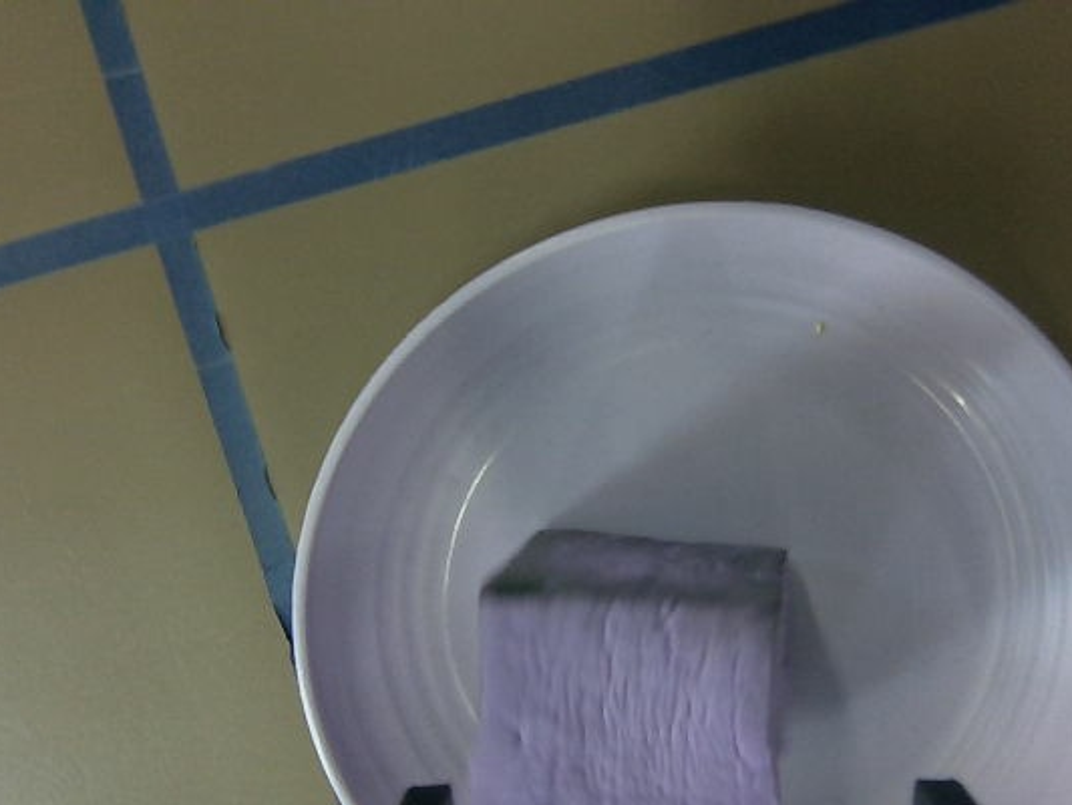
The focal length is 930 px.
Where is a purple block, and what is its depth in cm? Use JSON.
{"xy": [628, 705], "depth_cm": 19.0}
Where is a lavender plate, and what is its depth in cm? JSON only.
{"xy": [1004, 524], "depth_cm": 22.7}
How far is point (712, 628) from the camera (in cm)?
18.7
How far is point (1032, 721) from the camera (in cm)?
23.0
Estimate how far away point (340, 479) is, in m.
0.21
